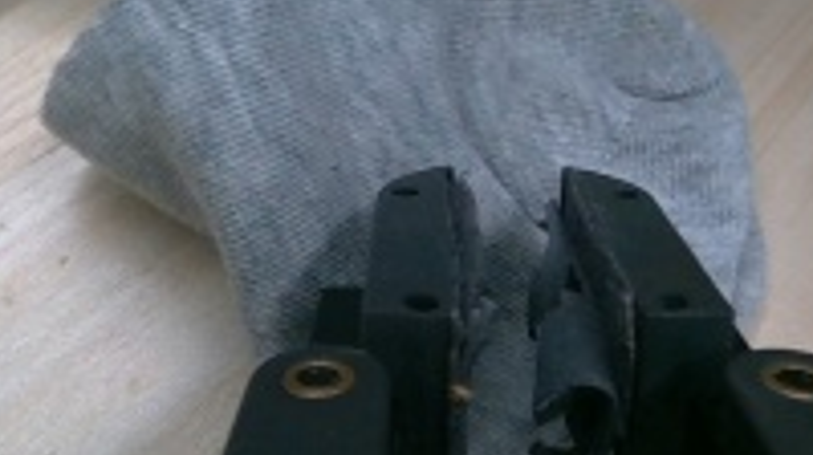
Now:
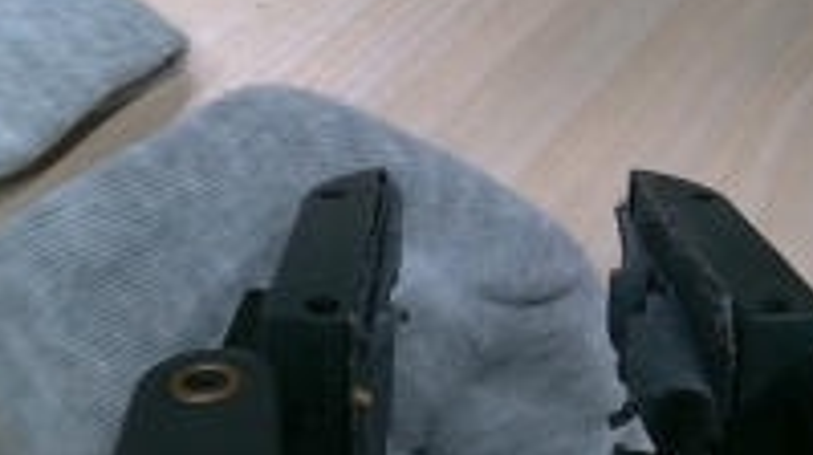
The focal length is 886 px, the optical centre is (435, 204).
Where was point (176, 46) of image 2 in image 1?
out of view
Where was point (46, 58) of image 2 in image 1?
out of view
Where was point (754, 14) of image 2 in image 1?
out of view
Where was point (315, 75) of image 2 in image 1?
out of view
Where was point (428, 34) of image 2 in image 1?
out of view
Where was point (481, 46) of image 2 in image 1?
out of view
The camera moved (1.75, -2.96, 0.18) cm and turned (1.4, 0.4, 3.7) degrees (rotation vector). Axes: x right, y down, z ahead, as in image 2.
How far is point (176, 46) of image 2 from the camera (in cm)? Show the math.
Same point in image 1: out of view, so can't triangulate
Depth ≈ 14.3 cm
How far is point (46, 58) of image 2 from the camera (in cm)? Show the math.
Same point in image 1: out of view, so can't triangulate
Depth ≈ 13.0 cm
